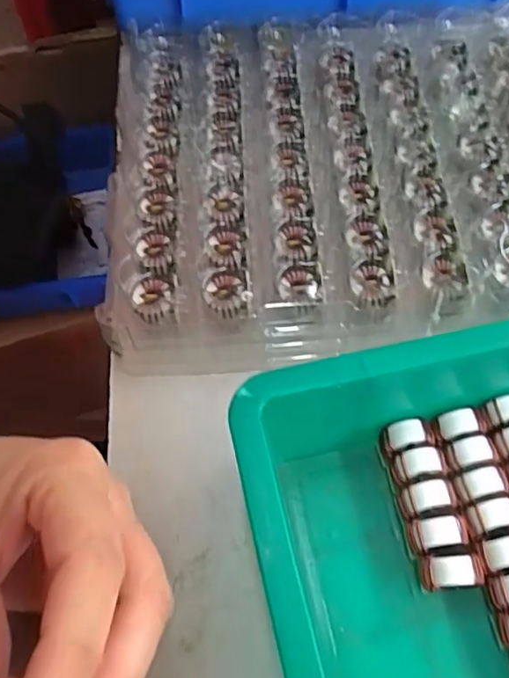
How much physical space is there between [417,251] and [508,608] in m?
0.186

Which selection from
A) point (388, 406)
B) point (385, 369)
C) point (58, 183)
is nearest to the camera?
point (385, 369)

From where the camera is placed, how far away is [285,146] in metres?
0.374

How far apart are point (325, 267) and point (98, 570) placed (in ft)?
0.715

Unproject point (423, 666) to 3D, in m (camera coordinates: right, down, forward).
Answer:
(0.075, 0.144, 0.253)

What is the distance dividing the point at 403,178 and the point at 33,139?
0.394m

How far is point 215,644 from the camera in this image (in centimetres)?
26.9

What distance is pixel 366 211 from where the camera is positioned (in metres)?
0.343

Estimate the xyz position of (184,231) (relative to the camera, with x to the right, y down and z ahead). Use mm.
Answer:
(-40, -64, 345)

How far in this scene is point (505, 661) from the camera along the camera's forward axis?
24.8 centimetres

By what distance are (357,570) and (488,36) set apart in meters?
0.377

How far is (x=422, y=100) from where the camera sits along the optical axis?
388mm

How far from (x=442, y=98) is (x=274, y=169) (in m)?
0.129

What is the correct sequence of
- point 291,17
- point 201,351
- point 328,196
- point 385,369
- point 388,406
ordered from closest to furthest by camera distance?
point 385,369, point 388,406, point 201,351, point 328,196, point 291,17

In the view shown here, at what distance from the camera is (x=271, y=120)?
38.7cm

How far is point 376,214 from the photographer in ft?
1.119

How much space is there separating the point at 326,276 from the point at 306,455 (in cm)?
9.9

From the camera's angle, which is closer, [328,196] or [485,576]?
[485,576]

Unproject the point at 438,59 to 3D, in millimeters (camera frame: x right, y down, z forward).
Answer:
(133, -202, 408)

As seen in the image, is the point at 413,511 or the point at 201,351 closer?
the point at 413,511

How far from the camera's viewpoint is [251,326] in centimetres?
30.7

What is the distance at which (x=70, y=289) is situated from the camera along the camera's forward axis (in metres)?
0.641

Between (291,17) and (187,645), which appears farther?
(291,17)
